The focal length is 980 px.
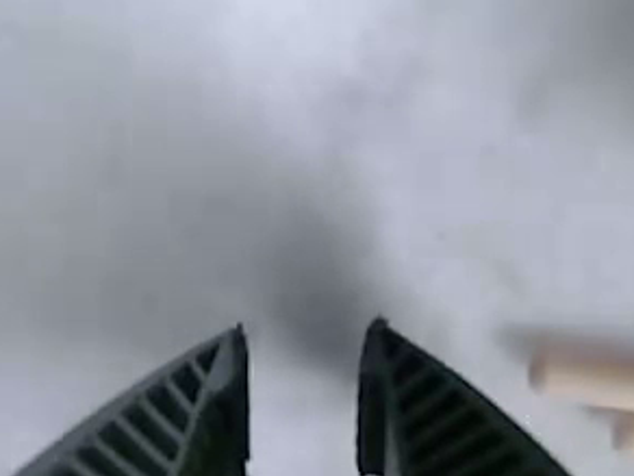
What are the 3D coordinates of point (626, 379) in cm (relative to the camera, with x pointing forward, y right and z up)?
(12.9, 4.0, -1.8)

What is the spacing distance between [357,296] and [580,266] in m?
0.03

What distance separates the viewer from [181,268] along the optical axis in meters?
0.13

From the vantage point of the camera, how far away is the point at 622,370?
0.13 metres

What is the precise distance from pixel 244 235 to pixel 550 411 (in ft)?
0.16

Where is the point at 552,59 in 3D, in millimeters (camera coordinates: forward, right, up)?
(123, 30, 22)

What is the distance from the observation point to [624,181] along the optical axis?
0.13 metres

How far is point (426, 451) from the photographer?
0.10 m

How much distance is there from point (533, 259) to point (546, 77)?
24 millimetres

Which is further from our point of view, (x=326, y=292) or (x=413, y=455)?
(x=326, y=292)

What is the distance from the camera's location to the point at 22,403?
13.7 centimetres

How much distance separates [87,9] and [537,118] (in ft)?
0.19

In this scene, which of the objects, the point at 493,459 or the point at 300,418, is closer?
the point at 493,459

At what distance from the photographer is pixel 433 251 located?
0.425 ft

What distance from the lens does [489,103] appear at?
12.4 cm

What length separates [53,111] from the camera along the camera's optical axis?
12.6cm

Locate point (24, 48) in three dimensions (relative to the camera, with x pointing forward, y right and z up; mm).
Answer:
(124, -37, 24)

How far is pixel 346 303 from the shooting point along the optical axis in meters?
0.13
